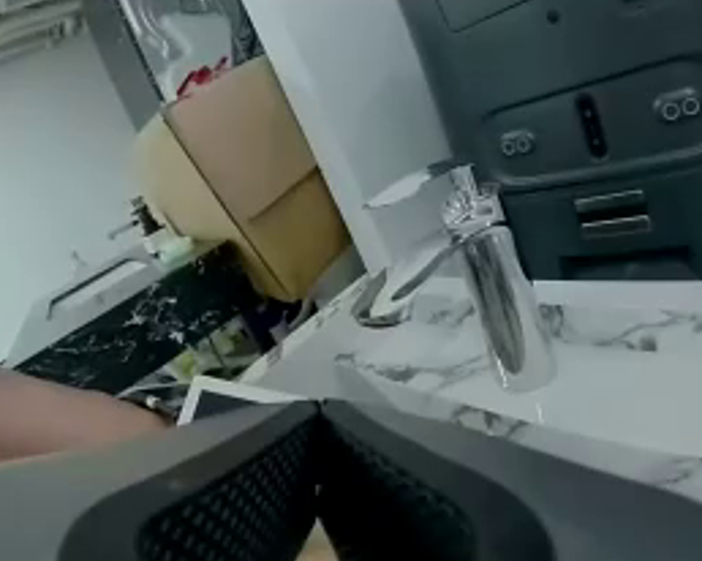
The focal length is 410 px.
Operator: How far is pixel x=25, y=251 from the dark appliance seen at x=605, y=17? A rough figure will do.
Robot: The distance separating pixel x=25, y=251 and the dark appliance seen at x=605, y=17 is roughly 359 centimeters.
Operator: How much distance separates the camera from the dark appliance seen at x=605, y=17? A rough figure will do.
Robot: Measured from the camera, the dark appliance seen at x=605, y=17 is 40 centimeters away.
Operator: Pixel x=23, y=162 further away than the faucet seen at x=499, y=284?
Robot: Yes.
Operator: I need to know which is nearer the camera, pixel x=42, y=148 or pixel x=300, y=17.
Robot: Of pixel x=300, y=17 and pixel x=42, y=148, the one nearer the lens is pixel x=300, y=17.
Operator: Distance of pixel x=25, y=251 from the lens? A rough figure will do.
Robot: Along the camera's viewing axis, pixel x=25, y=251 is 263 centimeters out.
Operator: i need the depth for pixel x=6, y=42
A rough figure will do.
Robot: Pixel x=6, y=42 is at a depth of 215 centimeters.
